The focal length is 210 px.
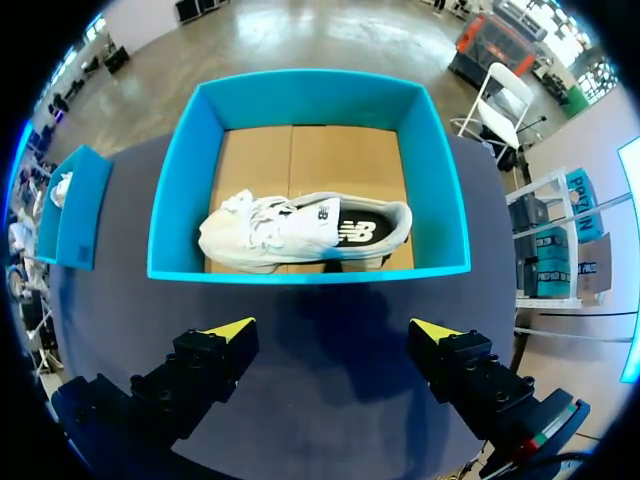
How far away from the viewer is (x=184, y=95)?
1.211 m

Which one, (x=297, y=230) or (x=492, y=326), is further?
(x=492, y=326)

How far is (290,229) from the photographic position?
0.224m

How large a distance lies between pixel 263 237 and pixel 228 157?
0.219 m

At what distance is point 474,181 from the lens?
1.294 feet

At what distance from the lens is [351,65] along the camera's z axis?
4.675ft

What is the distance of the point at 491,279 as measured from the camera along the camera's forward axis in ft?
1.189

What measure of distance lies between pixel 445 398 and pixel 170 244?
304mm

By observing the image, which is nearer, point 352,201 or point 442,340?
point 442,340

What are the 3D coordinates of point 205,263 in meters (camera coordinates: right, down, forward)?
(-0.215, 0.029, 0.305)

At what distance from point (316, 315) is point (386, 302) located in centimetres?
11.6

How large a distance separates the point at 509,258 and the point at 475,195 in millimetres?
178

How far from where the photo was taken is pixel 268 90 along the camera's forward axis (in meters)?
0.258

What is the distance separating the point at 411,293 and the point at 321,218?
0.720ft

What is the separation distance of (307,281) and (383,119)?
0.338m

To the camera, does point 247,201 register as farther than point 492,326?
No

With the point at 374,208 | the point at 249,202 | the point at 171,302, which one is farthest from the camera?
the point at 171,302

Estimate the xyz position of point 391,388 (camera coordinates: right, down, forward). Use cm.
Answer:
(10.4, 25.8, 30.8)

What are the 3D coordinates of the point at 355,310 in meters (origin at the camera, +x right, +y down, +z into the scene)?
(0.034, 0.103, 0.324)

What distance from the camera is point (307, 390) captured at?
29.4cm

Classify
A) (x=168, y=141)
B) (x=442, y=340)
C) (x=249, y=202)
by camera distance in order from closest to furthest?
(x=442, y=340) → (x=249, y=202) → (x=168, y=141)

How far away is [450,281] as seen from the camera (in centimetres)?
34.9

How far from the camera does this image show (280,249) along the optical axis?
0.757ft
